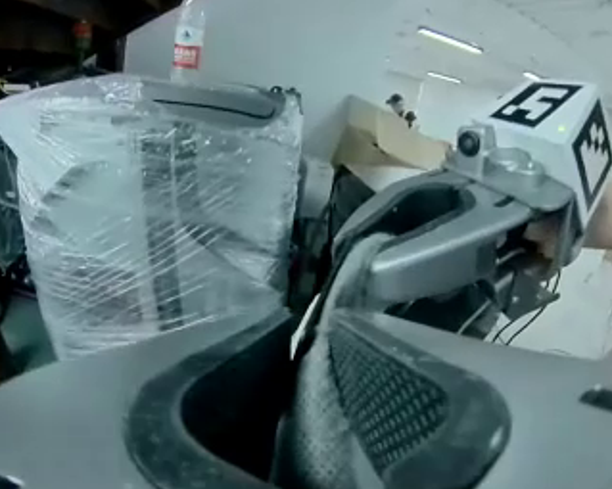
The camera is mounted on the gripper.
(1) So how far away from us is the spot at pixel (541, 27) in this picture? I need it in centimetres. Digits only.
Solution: 248.3
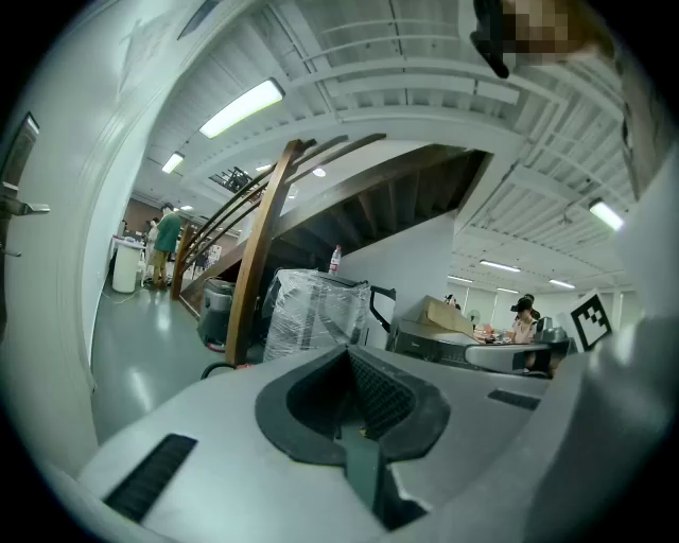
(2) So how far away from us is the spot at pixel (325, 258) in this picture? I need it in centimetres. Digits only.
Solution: 239.0
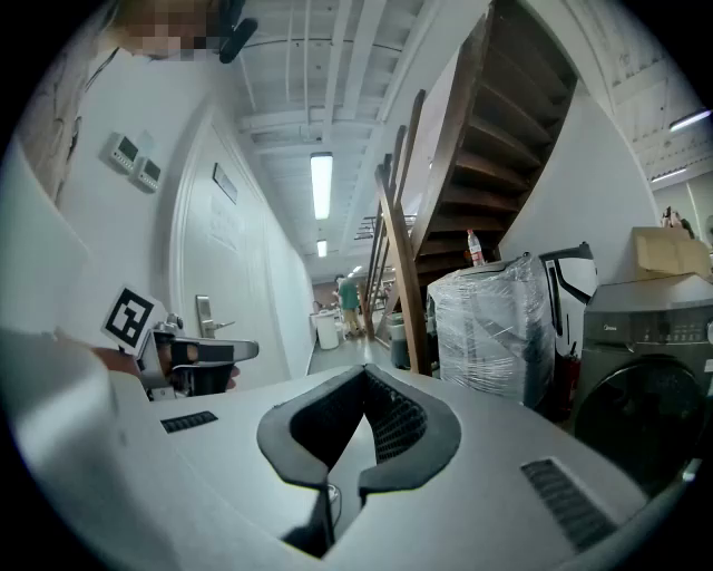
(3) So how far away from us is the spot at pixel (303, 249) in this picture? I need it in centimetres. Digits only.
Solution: 409.1
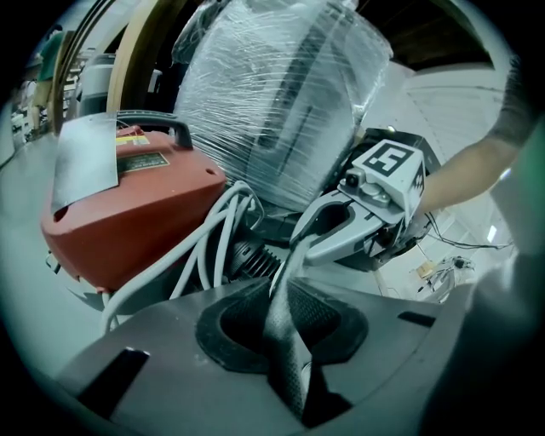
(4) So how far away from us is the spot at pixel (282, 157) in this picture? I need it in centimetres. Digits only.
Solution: 38.6
